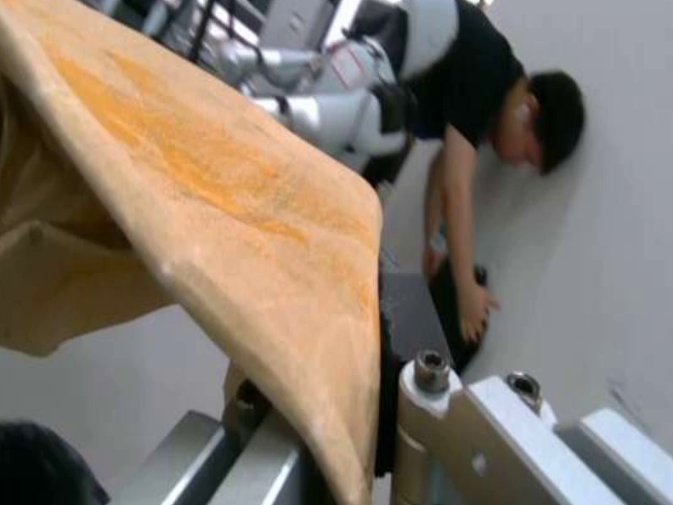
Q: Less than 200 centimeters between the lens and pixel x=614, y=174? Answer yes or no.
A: yes
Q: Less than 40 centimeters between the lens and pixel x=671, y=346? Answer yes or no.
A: no
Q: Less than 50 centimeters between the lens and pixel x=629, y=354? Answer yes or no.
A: no
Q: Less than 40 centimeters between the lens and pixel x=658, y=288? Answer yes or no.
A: no
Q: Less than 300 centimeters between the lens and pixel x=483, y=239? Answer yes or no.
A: yes
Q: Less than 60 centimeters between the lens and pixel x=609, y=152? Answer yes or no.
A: no
